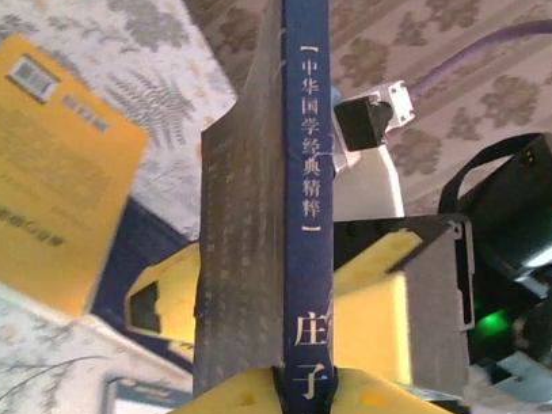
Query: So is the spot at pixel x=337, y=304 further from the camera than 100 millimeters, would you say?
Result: Yes
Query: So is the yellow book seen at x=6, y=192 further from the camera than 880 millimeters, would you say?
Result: No
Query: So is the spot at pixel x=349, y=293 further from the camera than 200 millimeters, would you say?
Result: No
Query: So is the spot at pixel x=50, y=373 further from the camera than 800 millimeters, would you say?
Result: No
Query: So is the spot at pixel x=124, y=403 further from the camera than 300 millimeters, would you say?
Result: Yes
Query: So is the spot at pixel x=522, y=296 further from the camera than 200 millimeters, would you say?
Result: Yes
